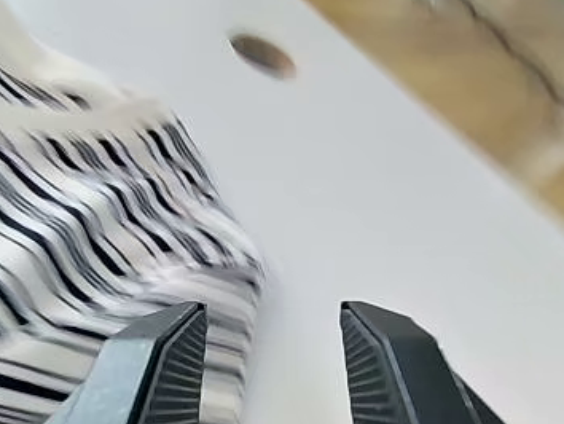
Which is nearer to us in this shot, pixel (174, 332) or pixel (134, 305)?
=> Pixel (174, 332).
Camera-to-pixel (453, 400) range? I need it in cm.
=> Maybe 6.3 cm.
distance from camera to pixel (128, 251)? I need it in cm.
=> Somewhere near 18.2 cm.
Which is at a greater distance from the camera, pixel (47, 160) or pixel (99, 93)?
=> I'd go with pixel (99, 93).
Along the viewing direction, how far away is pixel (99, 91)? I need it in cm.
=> I'd say 23.0 cm.
